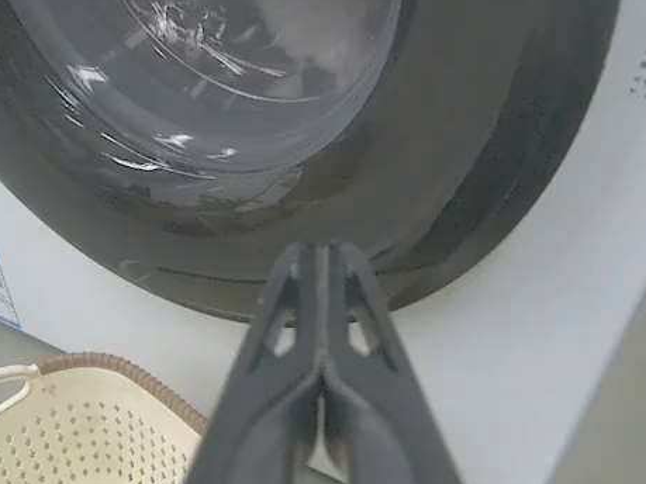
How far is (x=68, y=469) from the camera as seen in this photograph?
1.993ft

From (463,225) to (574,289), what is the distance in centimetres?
9.6

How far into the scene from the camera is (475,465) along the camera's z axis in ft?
1.729

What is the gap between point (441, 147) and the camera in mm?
334

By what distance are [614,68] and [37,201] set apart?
406mm

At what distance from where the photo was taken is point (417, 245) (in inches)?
14.50

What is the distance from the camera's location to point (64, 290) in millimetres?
647

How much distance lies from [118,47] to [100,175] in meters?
0.092

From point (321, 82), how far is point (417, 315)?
16.5 centimetres

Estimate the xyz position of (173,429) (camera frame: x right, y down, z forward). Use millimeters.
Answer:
(-118, 148, 546)

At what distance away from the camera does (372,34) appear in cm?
38.6

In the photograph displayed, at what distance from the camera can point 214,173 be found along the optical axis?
1.469 feet

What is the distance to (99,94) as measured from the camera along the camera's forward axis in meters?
0.488

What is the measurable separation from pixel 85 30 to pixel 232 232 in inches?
7.41

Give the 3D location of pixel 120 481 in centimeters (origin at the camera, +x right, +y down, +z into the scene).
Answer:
(-18.2, 21.5, 62.0)

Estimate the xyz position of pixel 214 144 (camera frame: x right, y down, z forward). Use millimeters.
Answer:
(-73, -66, 462)

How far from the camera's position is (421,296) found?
387 mm
